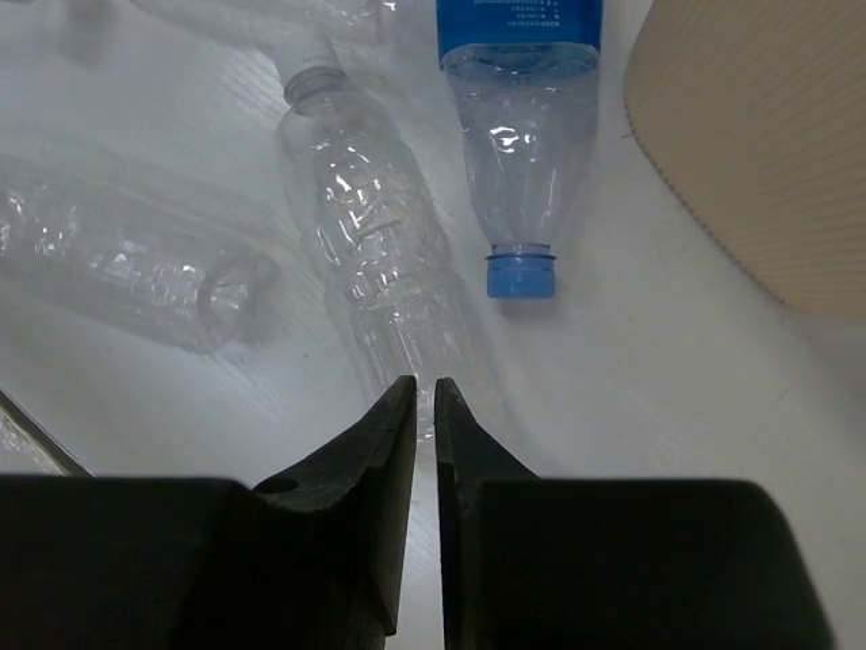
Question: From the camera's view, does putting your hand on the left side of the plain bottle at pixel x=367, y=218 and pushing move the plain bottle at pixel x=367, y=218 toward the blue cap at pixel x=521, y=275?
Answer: Yes.

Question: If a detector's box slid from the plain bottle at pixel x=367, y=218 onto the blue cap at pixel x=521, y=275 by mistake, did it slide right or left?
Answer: Right.

